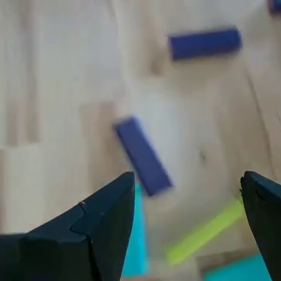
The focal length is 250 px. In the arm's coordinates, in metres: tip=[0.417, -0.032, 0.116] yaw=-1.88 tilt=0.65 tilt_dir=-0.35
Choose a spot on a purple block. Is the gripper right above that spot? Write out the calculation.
Purple block: at (142, 154)
Where the gripper would land: (174, 200)
Error right in the picture ≈ -0.031 m
Error up in the picture ≈ 0.041 m
Picture right, in the arm's axes = (cos(yaw), sin(yaw)) = (cos(-1.88), sin(-1.88)) = (-0.304, -0.953)
Picture up, in the arm's axes = (-sin(yaw), cos(yaw)) = (0.953, -0.304)
Move = error right × picture right + error up × picture up = -0.031 × (-0.304, -0.953) + 0.041 × (0.953, -0.304) = (0.048, 0.017) m
Target = tip + move = (0.417, -0.032) + (0.048, 0.017) = (0.465, -0.015) m
Length of the move = √(0.048² + 0.017²) = 0.051 m
Lined up (within 0.02 m)? 0.051 ≥ 0.02, so no
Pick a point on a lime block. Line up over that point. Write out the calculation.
Lime block: at (205, 231)
Where the gripper would land: (174, 200)
Error right in the picture ≈ 0.026 m
Error up in the picture ≈ -0.026 m
Picture right, in the arm's axes = (cos(yaw), sin(yaw)) = (cos(-1.88), sin(-1.88)) = (-0.304, -0.953)
Picture up, in the arm's axes = (-sin(yaw), cos(yaw)) = (0.953, -0.304)
Move = error right × picture right + error up × picture up = 0.026 × (-0.304, -0.953) + (-0.026) × (0.953, -0.304) = (-0.033, -0.017) m
Target = tip + move = (0.417, -0.032) + (-0.033, -0.017) = (0.384, -0.049) m
Length of the move = √((-0.033)² + (-0.017)²) = 0.037 m
Lined up before the move (within 0.02 m)? 0.037 ≥ 0.02, so no
